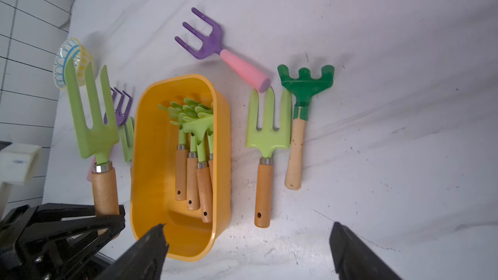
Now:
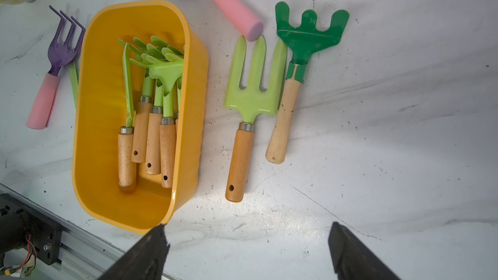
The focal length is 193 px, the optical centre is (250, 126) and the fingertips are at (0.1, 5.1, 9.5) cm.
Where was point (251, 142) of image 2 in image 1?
[271, 174]
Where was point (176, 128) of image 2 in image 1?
[210, 169]
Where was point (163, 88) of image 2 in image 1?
[196, 138]
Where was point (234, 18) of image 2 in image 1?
[247, 77]
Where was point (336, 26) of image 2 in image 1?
[327, 73]
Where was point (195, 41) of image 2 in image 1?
[220, 98]
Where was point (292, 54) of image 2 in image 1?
[296, 98]
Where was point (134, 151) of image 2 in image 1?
[177, 191]
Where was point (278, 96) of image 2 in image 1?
[289, 133]
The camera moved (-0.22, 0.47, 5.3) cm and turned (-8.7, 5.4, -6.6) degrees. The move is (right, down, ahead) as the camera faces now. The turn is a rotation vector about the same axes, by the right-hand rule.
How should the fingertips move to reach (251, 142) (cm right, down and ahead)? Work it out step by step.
Match in image 1: (271, 174)
Lens distortion: small
With the camera's turn undone = (271, 174) rotated by (8.7, -5.4, 6.6) degrees = (249, 145)
Shift in y = 145 - 142 = 3 px, too small to triangulate
Depth ≈ 22.9 cm
Right of the camera ≈ 0.0 cm
Down from the camera ≈ 1.8 cm
Offset = (right, down, depth) - fingertips = (0.0, 1.8, 22.9) - (0.1, 5.1, 9.5) = (-0.1, -3.3, 13.4) cm
Would the fingertips close on that exact spot? no
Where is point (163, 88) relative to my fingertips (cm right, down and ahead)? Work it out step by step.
Match in image 1: (196, 138)
Lens distortion: small
With the camera's turn undone = (196, 138) rotated by (8.7, -5.4, 6.6) degrees = (176, 101)
Shift in x = 176 - 163 = 13 px
Pixels from centre = 176 - 250 = -74 px
Depth = (focal length * move right - pixels from centre * move ahead) / shift = (193 * (-0.22) - (-74) * 5.3) / 13 = (-42.46 - (-392.2)) / 13 = 349.74 / 13 = 26.9 cm
Right of the camera ≈ -12.2 cm
Down from the camera ≈ -5.0 cm
Offset = (right, down, depth) - fingertips = (-12.2, -5.0, 26.9) - (0.1, 5.1, 9.5) = (-12.3, -10.1, 17.4) cm
Would the fingertips close on that exact spot? no
